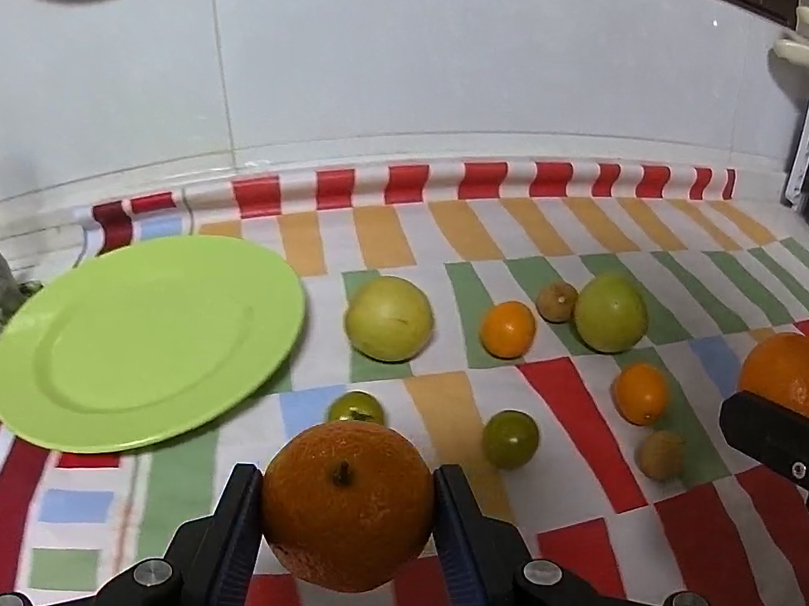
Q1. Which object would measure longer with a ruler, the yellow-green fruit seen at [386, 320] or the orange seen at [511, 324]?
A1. The yellow-green fruit

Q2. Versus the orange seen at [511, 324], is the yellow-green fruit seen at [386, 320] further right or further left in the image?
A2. Left

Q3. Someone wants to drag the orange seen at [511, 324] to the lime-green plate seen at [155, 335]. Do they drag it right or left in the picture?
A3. Left

